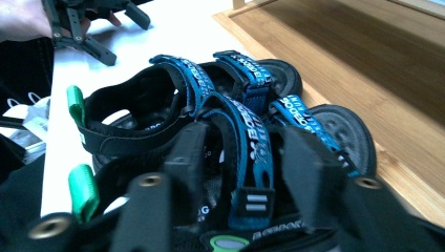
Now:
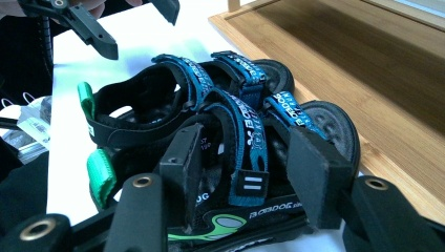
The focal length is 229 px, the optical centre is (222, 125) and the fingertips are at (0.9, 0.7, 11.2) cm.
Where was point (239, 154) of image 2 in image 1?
[240, 169]
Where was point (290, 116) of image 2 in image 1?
[298, 122]
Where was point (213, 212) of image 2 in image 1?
[211, 234]
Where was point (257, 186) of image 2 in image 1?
[261, 205]
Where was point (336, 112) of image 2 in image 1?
[349, 117]
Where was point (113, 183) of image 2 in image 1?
[96, 203]
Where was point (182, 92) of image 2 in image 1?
[180, 96]
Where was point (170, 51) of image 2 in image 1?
[169, 51]
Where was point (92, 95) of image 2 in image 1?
[83, 99]
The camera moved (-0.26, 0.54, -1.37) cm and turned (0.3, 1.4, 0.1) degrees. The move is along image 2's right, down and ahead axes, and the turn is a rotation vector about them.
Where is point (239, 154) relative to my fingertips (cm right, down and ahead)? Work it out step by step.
In image 1: (240, 169)
Lens distortion: small
With the camera's turn undone = (240, 169) rotated by (-0.3, -1.4, -0.1) degrees = (234, 170)
Disparity in y = 170 − 154 = 16 px
Pixels from centre = 170 − 125 = 45 px
Depth = (focal length × move down − pixels from centre × move ahead) ÷ disparity = (229 × 0.54 − 45 × (-1.37)) ÷ 16 = (123.66 − (-61.65)) ÷ 16 = 185.31 ÷ 16 = 11.6 cm
Right of the camera = (x − centre x) × depth ÷ focal length = (239 − 222) × 11.6 ÷ 229 = 0.9 cm
Down from the camera = (y − centre y) × depth ÷ focal length = (154 − 125) × 11.6 ÷ 229 = 1.5 cm
Offset = (right, down, depth) − fingertips = (0.9, 1.5, 11.6) − (0.9, 0.7, 11.2) = (0.0, 0.8, 0.4) cm
Between the fingers? yes
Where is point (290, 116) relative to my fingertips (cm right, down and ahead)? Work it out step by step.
In image 1: (298, 122)
Lens distortion: small
With the camera's turn undone = (298, 122) rotated by (-0.3, -1.4, -0.1) degrees = (292, 123)
Disparity in y = 123 − 116 = 7 px, too small to triangulate
Depth by eye ≈ 14.7 cm
Right of the camera = (x − centre x) × depth ÷ focal length = (290 − 222) × 14.7 ÷ 229 = 4.4 cm
Down from the camera = (y − centre y) × depth ÷ focal length = (116 − 125) × 14.7 ÷ 229 = -0.6 cm
Offset = (right, down, depth) − fingertips = (4.4, -0.6, 14.7) − (0.9, 0.7, 11.2) = (3.5, -1.3, 3.5) cm
Between the fingers? no
